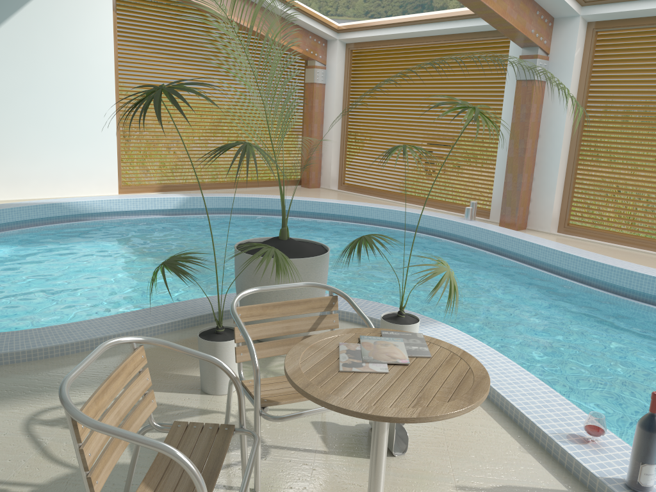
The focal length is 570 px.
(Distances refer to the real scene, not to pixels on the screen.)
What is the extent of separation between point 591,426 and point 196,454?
1858mm

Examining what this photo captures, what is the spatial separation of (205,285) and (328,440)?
3.49 metres

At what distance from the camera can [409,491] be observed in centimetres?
244

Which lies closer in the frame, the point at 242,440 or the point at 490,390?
the point at 242,440

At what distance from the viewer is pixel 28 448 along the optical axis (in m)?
2.59

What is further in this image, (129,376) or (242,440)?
(242,440)

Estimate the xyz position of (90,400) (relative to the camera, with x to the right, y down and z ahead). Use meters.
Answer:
(-0.72, 0.47, 1.72)

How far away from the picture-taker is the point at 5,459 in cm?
250

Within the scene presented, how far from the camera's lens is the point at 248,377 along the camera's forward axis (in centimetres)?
340

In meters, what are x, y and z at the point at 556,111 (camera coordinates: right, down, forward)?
(3.29, -1.93, 8.18)

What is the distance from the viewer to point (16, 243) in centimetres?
729

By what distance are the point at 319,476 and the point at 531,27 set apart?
23.5ft

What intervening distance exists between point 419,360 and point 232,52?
6.87 ft

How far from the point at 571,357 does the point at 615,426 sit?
1066 mm

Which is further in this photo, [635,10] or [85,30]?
[85,30]

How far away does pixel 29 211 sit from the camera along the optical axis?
26.8ft

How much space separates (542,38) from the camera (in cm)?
795

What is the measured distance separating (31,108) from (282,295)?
705cm

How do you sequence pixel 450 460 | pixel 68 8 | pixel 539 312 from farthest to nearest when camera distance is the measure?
1. pixel 68 8
2. pixel 539 312
3. pixel 450 460

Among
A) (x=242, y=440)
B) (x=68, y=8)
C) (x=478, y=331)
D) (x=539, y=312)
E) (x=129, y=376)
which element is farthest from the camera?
(x=68, y=8)

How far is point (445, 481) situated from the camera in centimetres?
251

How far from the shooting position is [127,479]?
225 cm

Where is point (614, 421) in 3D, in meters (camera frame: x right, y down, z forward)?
(1.83, 1.12, 3.63)
